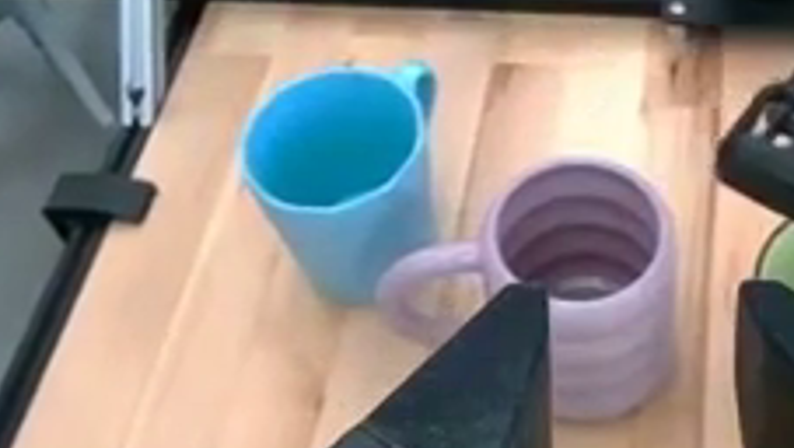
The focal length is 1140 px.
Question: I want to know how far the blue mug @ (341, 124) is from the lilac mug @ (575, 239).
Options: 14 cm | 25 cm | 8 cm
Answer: 14 cm

